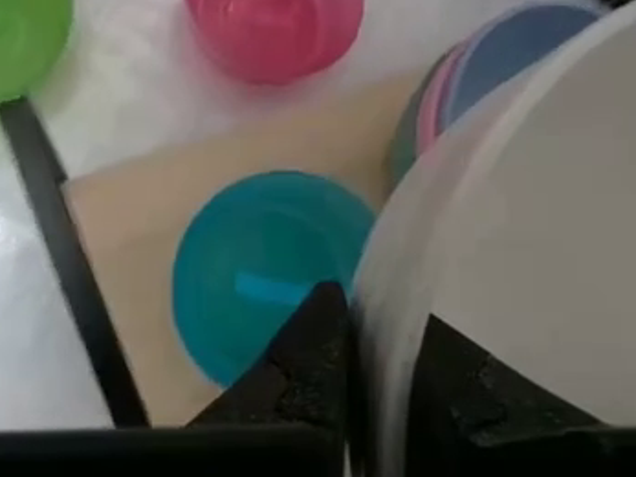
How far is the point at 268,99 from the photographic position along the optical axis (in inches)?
16.27

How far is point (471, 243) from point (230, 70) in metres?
0.298

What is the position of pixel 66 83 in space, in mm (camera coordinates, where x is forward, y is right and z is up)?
(366, -159, 98)

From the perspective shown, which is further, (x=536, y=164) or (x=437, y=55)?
(x=437, y=55)

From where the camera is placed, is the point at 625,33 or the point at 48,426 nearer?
the point at 625,33

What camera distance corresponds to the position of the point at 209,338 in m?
0.314

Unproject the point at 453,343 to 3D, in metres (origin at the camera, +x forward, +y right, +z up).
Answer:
(0.080, 0.018, -0.014)

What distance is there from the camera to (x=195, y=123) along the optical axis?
1.293 feet

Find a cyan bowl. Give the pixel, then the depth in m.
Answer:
[264, 276], 0.347 m

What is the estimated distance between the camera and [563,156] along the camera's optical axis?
0.409ft

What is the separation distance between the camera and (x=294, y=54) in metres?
0.399

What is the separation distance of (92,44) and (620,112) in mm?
340

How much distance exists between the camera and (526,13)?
0.949 ft

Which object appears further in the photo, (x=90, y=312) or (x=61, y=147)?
(x=61, y=147)

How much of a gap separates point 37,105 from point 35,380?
0.166 meters

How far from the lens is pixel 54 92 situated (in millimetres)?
363

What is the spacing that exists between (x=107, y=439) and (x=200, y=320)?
290mm

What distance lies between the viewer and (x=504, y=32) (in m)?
0.287
